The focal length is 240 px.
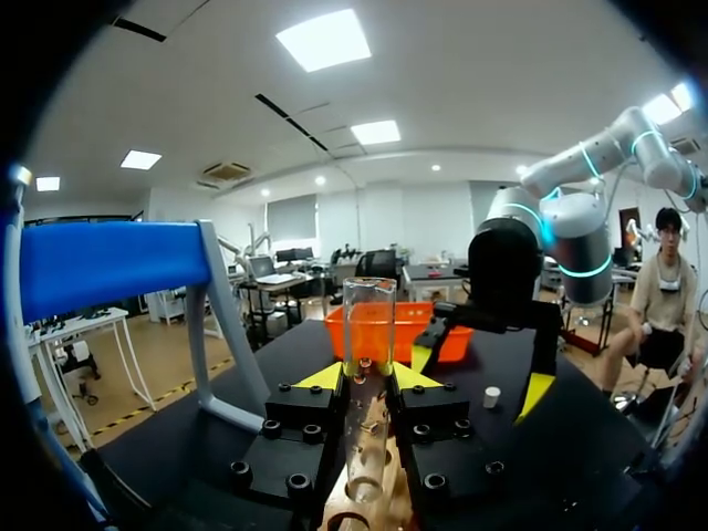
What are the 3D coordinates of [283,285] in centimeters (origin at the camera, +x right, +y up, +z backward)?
(-69.8, -7.6, -192.0)

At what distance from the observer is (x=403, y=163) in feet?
12.620

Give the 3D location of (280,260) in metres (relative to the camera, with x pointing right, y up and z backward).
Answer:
(-2.132, 0.415, -5.606)

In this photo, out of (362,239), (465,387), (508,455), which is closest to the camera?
(508,455)

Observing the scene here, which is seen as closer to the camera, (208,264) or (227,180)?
(208,264)

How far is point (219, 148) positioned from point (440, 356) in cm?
363.6

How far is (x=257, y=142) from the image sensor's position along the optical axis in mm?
2612

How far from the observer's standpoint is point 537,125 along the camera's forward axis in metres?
2.025

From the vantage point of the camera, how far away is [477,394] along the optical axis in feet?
0.989

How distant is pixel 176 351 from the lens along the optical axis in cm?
200.6

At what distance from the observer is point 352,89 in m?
1.788

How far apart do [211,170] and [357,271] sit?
316.2cm

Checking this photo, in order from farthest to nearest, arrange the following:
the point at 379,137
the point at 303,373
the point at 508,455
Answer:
1. the point at 379,137
2. the point at 303,373
3. the point at 508,455

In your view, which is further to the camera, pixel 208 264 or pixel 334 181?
pixel 334 181

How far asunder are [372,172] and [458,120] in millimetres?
2236

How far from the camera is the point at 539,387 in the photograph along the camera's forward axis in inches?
4.72

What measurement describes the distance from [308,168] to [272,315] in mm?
2697

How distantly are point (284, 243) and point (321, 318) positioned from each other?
304.0cm

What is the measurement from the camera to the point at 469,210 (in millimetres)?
4760

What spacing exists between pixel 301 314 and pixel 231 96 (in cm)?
260.5

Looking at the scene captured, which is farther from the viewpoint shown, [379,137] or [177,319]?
[177,319]

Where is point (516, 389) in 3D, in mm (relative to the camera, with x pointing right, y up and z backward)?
(239, -180, -287)

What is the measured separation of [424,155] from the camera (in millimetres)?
3448
